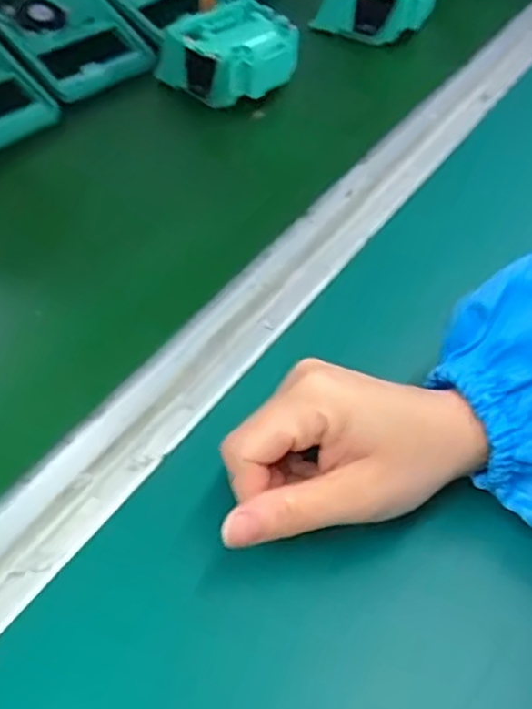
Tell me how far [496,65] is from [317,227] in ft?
0.75

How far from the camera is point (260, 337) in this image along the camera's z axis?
0.36 metres

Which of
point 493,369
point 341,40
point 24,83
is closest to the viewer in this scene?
point 493,369

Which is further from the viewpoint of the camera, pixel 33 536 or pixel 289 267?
pixel 289 267

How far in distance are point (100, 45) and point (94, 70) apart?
3.7 centimetres

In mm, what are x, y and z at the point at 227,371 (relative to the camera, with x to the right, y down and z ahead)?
(-18, 10, 348)

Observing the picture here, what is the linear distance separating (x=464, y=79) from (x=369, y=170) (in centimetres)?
14.0

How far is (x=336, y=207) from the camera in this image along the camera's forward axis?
43.3 cm

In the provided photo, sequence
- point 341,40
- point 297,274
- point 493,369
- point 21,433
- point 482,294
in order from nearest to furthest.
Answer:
1. point 493,369
2. point 482,294
3. point 297,274
4. point 341,40
5. point 21,433

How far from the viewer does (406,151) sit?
1.525 feet

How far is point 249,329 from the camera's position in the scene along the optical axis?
366mm

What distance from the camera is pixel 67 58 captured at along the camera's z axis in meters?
0.53

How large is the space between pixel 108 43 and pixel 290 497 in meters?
0.41

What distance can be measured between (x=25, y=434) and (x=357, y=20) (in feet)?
1.82

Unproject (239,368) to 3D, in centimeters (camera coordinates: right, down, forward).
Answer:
(-1.2, 0.8, 35.0)

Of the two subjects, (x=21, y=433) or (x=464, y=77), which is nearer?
(x=464, y=77)

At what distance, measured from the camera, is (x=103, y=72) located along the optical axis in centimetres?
51.0

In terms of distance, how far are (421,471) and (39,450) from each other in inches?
26.45

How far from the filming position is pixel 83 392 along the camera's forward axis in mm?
810

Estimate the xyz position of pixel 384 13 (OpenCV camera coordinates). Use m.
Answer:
(0.088, -0.249, 0.552)

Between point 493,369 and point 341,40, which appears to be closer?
point 493,369

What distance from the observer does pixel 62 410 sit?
82.2cm

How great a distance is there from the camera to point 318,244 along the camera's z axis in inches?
16.27
